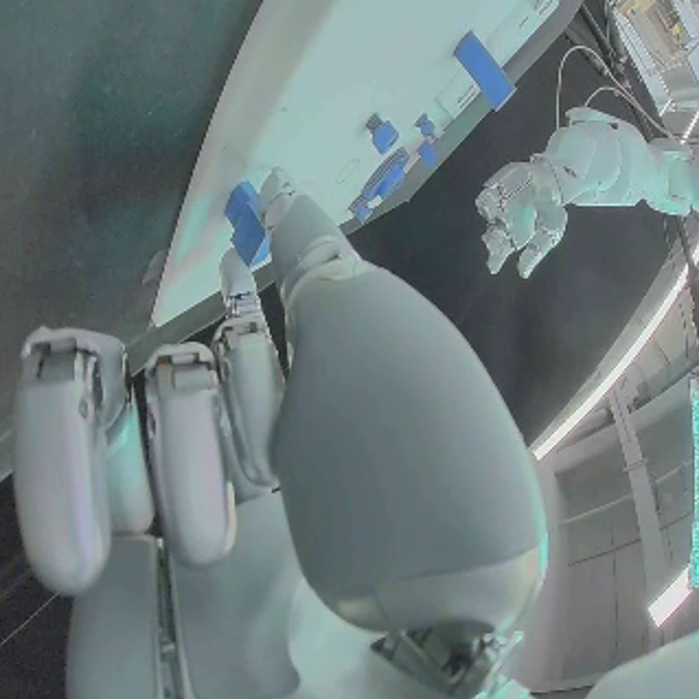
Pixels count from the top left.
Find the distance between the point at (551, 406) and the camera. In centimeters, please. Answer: 119.1 centimeters
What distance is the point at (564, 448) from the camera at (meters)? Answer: 2.425 meters
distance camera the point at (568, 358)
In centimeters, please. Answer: 111.6 centimeters
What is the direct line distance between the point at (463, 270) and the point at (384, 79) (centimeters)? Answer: 107.1 centimeters
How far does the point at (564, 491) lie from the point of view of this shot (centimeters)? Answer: 234.3 centimeters
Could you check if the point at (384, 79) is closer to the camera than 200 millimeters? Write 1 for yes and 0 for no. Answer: 1
